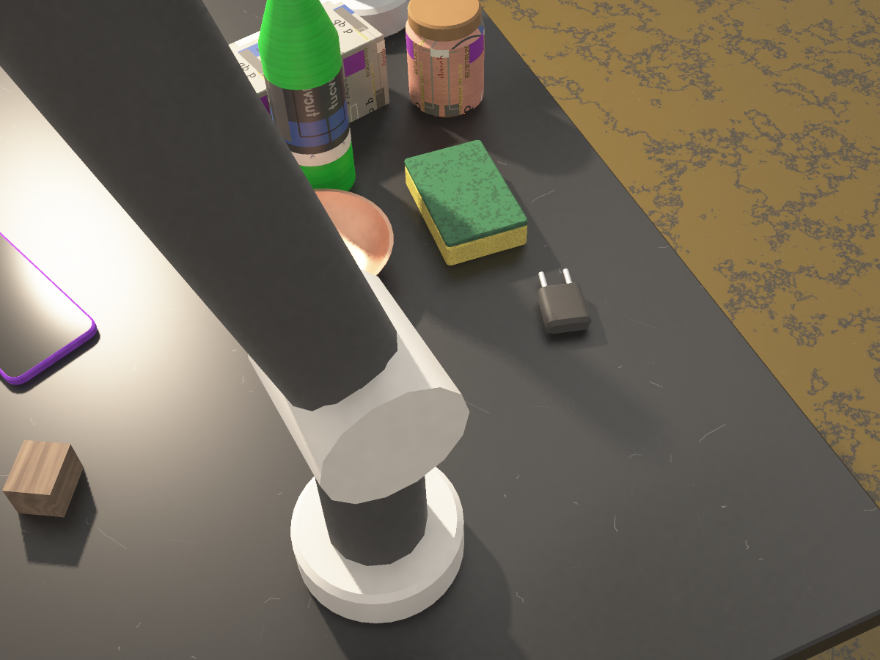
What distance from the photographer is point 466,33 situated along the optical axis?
845 mm

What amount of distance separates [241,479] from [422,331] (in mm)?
173

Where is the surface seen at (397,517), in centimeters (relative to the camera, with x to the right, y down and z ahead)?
(-2.3, 10.4, 56.6)

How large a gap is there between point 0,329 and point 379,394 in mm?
424

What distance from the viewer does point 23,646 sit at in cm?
61.3

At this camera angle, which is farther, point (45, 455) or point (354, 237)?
point (354, 237)

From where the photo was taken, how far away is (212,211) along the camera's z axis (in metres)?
0.347

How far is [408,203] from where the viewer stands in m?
0.843

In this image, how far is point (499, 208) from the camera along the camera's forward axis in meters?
0.797

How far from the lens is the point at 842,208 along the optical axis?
171.3cm

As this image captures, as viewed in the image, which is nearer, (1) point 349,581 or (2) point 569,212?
(1) point 349,581

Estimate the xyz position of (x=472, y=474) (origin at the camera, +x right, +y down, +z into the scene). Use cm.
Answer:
(2.2, 9.6, 67.9)

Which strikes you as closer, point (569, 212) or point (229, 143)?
point (229, 143)

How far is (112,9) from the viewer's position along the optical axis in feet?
0.917

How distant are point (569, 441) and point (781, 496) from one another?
0.141 m

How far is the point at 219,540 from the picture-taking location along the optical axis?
2.143 ft

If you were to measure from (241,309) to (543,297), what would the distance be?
0.392 meters
